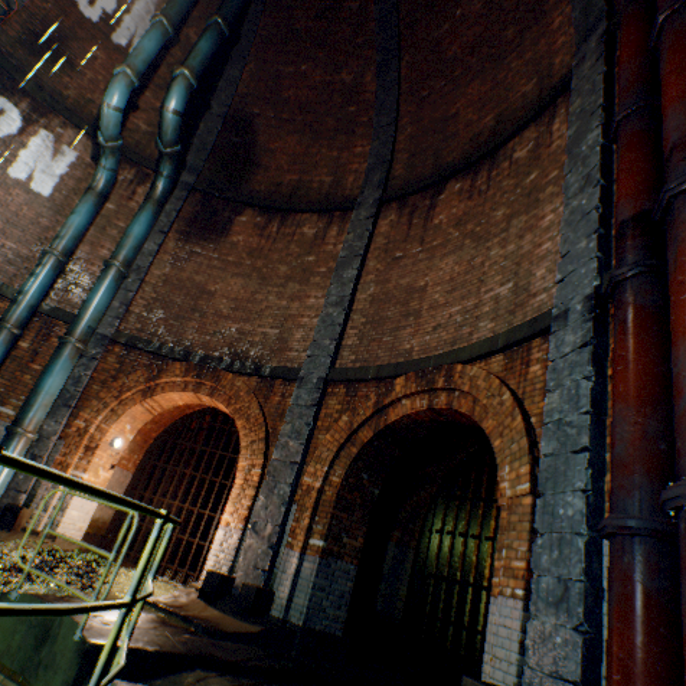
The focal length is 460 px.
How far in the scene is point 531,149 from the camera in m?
8.64

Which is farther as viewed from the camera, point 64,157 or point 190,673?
point 64,157

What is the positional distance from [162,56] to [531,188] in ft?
37.4

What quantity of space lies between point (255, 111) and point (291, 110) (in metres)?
1.09

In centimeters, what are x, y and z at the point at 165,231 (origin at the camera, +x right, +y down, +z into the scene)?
(-472, -292, 1205)

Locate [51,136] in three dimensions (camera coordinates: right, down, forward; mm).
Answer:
(-7421, -5225, 11522)

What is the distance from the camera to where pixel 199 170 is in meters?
13.1

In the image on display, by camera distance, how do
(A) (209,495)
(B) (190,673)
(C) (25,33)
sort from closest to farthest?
1. (B) (190,673)
2. (C) (25,33)
3. (A) (209,495)

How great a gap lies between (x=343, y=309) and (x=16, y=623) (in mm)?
7491

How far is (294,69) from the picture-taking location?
549 inches

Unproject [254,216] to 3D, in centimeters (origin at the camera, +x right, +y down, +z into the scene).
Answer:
(-249, -348, 1284)

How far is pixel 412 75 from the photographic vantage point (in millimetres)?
12587

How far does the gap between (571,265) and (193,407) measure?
1027cm

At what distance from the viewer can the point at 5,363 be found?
9756 millimetres

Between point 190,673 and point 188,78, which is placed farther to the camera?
point 188,78

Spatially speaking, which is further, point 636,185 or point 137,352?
point 137,352

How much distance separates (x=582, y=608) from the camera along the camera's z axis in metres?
3.77

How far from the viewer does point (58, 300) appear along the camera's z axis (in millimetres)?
10635

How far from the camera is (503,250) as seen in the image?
791 centimetres

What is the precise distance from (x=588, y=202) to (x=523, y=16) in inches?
264

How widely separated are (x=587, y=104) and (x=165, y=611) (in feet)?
31.9

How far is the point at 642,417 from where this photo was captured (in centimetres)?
333

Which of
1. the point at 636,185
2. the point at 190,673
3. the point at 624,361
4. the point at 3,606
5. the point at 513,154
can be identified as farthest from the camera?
the point at 513,154
